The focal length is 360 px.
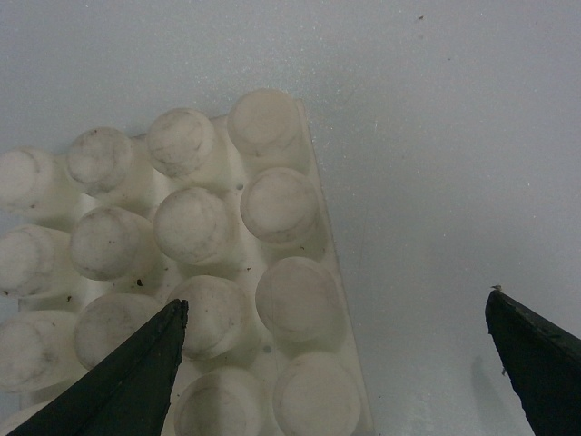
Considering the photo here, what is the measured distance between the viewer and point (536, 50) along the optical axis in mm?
154

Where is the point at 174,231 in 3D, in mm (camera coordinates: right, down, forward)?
(-40, 3, 124)

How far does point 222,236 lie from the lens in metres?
0.13

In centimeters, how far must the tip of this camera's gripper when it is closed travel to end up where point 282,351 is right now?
3.7

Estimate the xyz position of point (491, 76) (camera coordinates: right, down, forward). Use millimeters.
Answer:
(86, -62, 154)

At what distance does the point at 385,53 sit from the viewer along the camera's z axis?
0.16 metres

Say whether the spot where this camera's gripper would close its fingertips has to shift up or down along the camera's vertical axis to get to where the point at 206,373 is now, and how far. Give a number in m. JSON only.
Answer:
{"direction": "down", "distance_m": 0.028}

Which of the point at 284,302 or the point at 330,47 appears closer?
the point at 284,302

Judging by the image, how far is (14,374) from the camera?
12.2 cm

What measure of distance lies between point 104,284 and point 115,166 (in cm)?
4.7

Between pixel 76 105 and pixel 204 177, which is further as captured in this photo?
pixel 76 105

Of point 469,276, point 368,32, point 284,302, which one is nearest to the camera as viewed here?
point 284,302

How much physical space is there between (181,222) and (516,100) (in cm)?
14.4

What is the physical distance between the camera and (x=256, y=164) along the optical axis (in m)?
0.14

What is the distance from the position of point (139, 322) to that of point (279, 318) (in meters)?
0.05

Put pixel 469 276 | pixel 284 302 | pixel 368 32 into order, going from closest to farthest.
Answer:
1. pixel 284 302
2. pixel 469 276
3. pixel 368 32

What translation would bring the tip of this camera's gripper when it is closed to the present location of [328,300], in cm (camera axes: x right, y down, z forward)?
(0.4, 0.2, 1.4)

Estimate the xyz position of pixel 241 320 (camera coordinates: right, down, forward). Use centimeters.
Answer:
(-1.7, 3.3, 12.1)

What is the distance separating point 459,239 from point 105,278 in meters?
0.13

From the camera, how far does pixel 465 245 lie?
0.14 meters

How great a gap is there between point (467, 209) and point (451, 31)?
3.23 inches

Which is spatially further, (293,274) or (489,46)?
(489,46)

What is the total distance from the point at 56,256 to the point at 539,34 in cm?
21.8

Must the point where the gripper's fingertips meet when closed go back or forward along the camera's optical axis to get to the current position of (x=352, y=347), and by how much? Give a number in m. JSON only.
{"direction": "forward", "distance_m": 0.030}

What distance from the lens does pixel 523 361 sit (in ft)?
0.28

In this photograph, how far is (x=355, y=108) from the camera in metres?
0.16

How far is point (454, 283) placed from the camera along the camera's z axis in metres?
0.14
